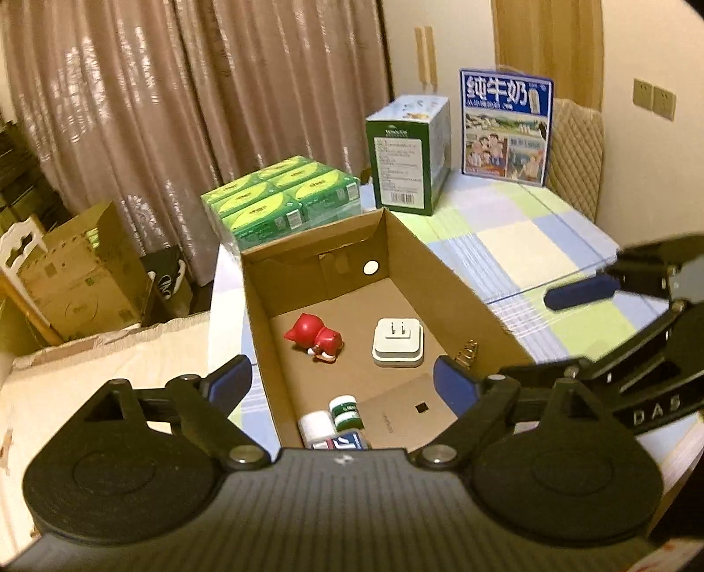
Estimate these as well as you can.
| the spot at (207, 29)/the spot at (258, 89) farther from lens | the spot at (258, 89) |
| the spot at (404, 424) distance from lens | 11.9 in |
| the spot at (404, 424) distance from the spot at (420, 249) | 8.0 in |
| depth of the spot at (420, 249) | 15.3 in |
| measured distance the spot at (207, 29) to the spot at (253, 428) | 58.4 in |
